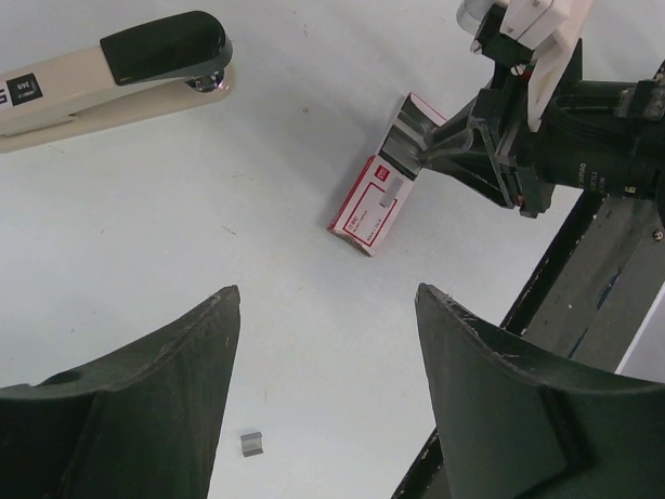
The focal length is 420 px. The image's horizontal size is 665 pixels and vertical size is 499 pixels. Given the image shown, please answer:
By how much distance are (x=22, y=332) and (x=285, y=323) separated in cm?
16.0

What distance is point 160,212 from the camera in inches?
10.83

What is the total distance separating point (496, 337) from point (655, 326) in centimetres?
44.5

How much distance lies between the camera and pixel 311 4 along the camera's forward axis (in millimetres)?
308

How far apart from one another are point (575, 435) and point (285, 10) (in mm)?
322

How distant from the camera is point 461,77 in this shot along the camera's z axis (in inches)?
13.81

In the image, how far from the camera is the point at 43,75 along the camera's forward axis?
218mm

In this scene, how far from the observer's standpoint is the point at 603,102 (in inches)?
7.88

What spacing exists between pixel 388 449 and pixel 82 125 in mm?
312

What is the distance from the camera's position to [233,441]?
290mm

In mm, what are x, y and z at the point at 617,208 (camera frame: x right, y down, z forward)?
(278, -40, 406)

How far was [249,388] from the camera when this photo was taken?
29.3 centimetres

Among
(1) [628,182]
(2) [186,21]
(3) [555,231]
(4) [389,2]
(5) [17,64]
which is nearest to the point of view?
(1) [628,182]

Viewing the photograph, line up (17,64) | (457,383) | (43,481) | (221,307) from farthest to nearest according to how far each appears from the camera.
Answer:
1. (17,64)
2. (221,307)
3. (457,383)
4. (43,481)

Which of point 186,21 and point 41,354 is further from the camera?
point 41,354

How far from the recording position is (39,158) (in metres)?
0.25

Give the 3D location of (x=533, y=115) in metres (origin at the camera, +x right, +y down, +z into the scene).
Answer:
(0.095, -0.063, 0.197)

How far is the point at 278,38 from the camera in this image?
0.30 metres

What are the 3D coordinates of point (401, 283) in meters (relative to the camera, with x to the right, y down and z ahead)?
(0.054, 0.026, 0.333)

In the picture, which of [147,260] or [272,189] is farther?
[272,189]

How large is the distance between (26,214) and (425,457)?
33.4cm

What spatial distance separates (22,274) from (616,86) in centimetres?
33.9

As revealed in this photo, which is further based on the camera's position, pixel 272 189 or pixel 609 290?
pixel 609 290
